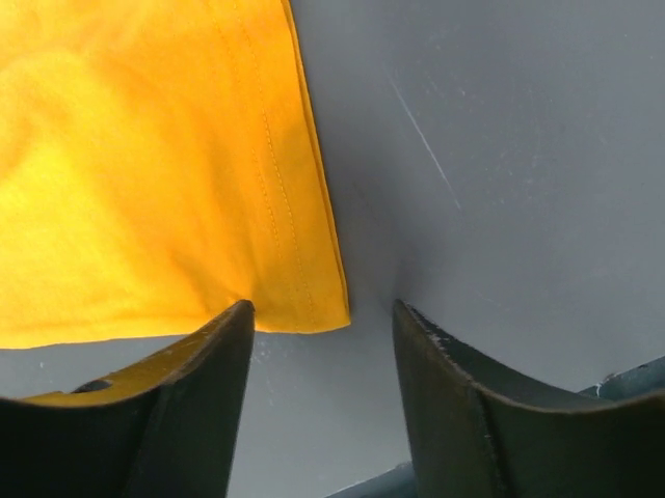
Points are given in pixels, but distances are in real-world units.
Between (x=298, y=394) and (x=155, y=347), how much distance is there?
0.063 meters

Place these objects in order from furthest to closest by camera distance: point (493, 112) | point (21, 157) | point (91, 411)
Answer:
point (21, 157) → point (493, 112) → point (91, 411)

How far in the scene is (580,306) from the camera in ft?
0.467

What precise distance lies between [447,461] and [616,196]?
10.4 centimetres

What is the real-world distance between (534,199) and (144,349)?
160 mm

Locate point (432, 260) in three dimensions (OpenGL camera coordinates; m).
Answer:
(0.036, -0.003, -0.144)

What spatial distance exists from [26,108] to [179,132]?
5.7 centimetres

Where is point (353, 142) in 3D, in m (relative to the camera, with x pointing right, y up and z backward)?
(0.007, 0.037, -0.136)

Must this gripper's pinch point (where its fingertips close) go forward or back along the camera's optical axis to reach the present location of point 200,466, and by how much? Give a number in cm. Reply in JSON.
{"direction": "back", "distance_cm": 6.3}

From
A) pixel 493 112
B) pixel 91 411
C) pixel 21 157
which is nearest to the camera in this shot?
pixel 91 411

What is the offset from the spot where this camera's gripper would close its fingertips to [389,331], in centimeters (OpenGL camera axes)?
(2.5, -1.0, -0.5)

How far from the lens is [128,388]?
2.79 inches

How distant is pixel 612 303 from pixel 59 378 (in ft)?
0.742

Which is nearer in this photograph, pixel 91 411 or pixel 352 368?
pixel 91 411

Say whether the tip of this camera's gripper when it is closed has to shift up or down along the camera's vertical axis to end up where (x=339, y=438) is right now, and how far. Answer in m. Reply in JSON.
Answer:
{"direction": "down", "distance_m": 0.058}

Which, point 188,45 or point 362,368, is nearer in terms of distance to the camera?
point 188,45

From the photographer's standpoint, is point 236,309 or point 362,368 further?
point 362,368

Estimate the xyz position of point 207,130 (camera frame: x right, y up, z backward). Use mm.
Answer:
(-43, 42, -138)

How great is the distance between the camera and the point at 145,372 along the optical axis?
8.1 centimetres

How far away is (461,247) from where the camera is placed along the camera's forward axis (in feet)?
0.464

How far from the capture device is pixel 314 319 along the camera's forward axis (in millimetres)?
154

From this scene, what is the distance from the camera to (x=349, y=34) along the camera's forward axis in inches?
4.99

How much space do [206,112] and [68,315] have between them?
10.3 centimetres

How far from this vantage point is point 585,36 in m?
0.119

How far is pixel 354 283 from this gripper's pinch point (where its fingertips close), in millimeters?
15

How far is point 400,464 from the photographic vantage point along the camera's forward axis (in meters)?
0.171

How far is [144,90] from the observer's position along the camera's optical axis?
136 mm
